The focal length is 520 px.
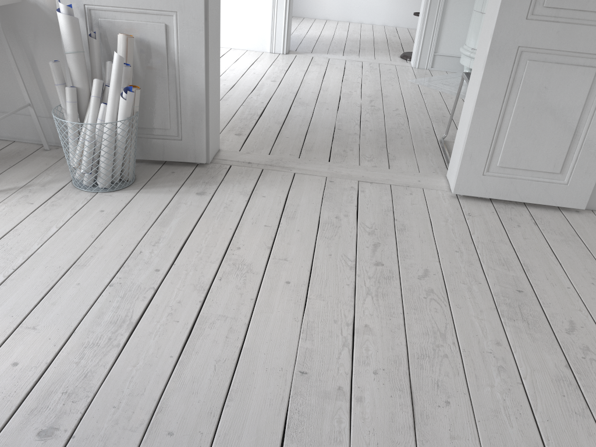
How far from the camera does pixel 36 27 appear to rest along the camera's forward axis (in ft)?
8.41

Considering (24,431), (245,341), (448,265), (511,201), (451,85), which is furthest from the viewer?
(451,85)

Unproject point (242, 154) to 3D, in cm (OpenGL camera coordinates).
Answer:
(-32, 38, -296)

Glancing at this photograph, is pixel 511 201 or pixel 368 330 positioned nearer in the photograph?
pixel 368 330

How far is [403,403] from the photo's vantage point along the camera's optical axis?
1.46 meters

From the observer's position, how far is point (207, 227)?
222cm

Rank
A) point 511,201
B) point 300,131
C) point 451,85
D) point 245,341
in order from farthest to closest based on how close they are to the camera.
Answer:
1. point 451,85
2. point 300,131
3. point 511,201
4. point 245,341

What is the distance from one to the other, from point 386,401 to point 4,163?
7.34 feet

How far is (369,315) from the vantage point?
1.79 meters

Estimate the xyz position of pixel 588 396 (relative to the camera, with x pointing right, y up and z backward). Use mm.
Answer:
(866, -521, -1541)

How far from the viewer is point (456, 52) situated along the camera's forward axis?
525 centimetres

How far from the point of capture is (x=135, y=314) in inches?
67.0

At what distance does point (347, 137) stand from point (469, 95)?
93 centimetres

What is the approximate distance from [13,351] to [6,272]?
43 cm

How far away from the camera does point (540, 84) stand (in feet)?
7.72

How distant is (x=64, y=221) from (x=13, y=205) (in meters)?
0.27

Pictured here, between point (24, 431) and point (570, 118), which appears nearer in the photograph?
point (24, 431)

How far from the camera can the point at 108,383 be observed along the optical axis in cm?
144

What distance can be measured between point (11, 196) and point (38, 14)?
36.5 inches

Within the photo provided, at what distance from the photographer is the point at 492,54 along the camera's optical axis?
2.32 meters

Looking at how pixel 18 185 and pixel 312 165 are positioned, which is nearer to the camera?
pixel 18 185

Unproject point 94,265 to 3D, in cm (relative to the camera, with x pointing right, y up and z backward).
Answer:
(-76, -16, -192)

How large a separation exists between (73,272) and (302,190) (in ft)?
3.87
